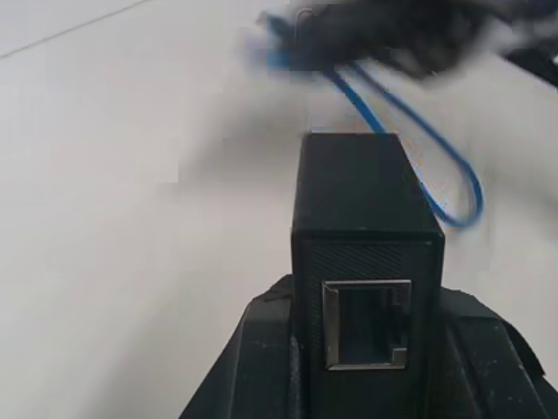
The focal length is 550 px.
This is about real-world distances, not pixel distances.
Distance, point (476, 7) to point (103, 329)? 8.7 inches
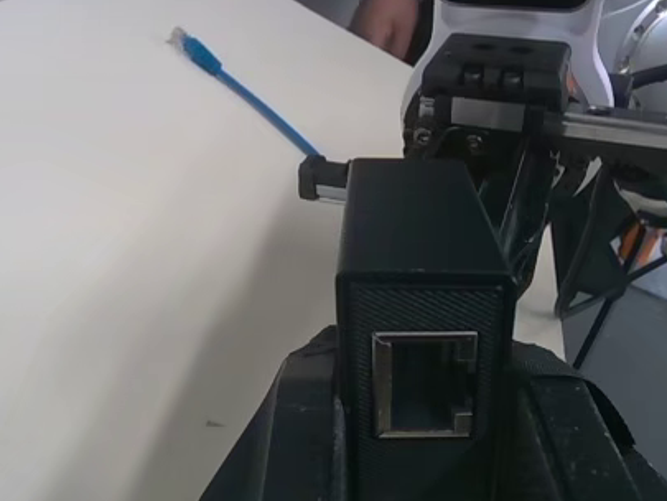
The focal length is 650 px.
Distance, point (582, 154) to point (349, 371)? 4.6 inches
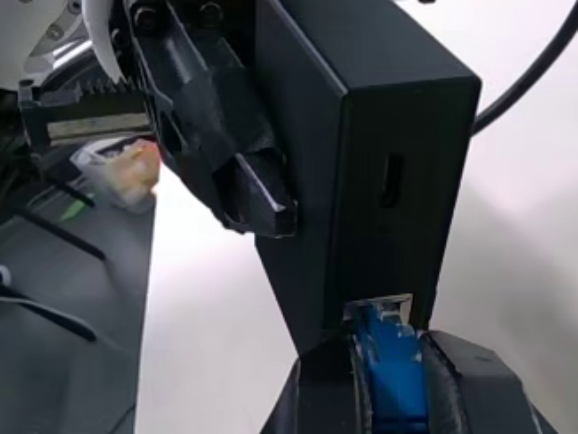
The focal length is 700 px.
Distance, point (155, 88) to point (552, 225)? 7.8 inches
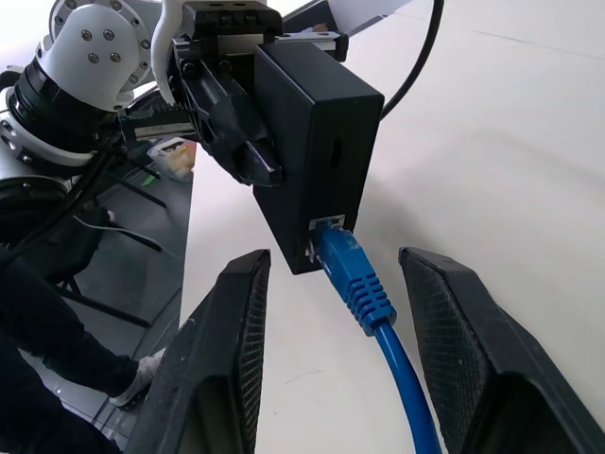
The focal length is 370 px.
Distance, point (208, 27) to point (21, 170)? 6.7 inches
